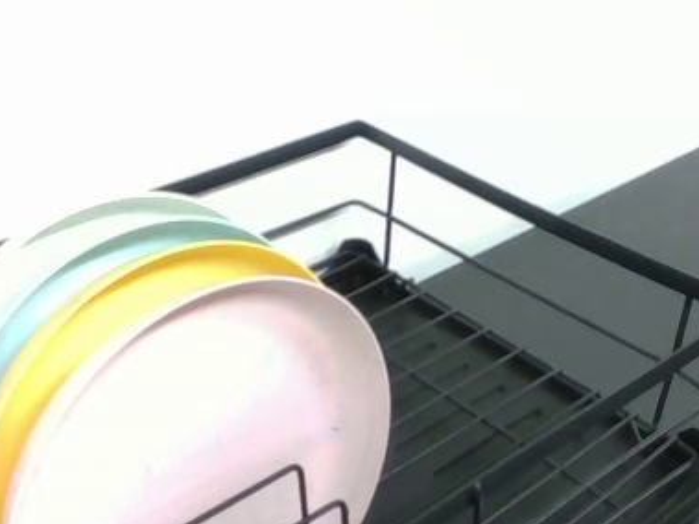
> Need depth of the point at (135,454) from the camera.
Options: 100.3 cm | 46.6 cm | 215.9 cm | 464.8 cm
46.6 cm
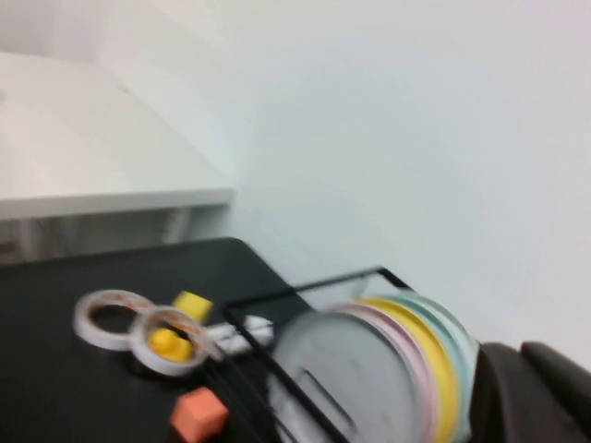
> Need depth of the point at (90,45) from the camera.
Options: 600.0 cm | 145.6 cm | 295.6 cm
145.6 cm
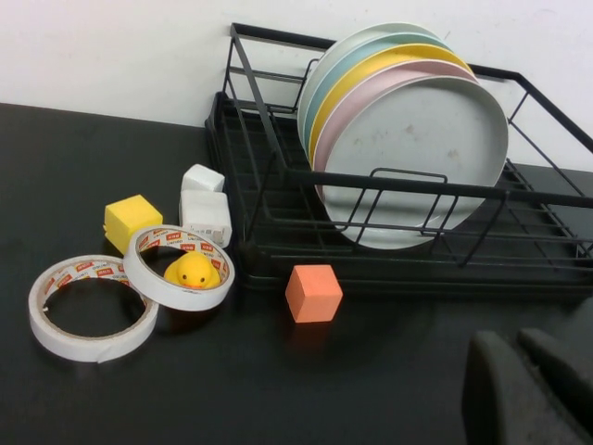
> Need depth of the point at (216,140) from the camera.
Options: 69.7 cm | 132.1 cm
69.7 cm
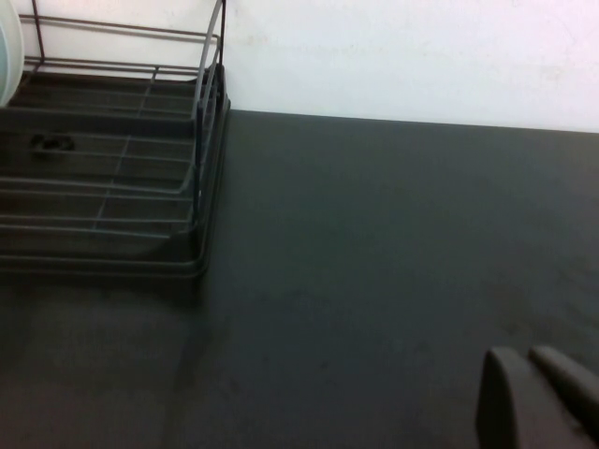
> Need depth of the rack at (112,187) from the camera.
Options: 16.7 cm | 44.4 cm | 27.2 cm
44.4 cm
